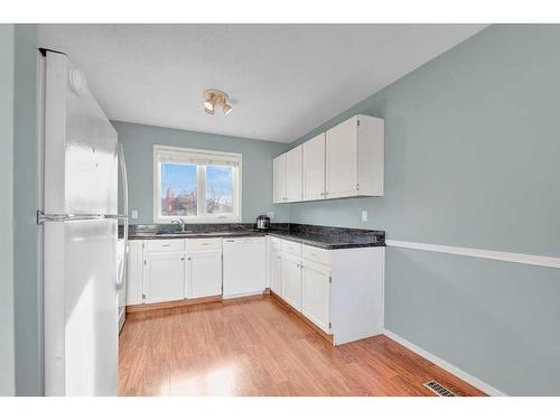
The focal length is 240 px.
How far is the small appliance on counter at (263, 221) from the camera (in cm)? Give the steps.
Edges: (263, 214), (263, 230)
Physical size ≈ 25.8 cm
Apparent size = 230 - 214 = 16 px
Depth = focal length · physical size / apparent size = 240 · 25.8 / 16 = 387.0 cm
